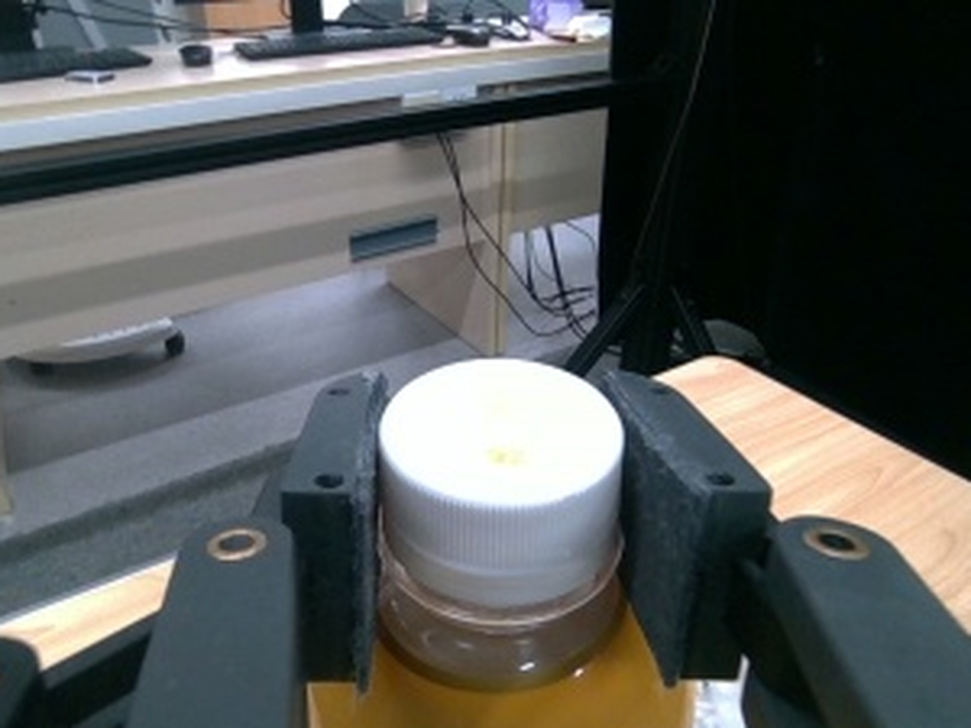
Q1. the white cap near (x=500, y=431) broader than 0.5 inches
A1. Yes

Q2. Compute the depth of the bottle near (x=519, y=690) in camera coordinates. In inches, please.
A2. 3.3 inches

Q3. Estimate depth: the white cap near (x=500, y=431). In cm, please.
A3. 8.9 centimeters

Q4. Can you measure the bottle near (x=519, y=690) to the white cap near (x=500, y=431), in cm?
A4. 3.1 centimeters

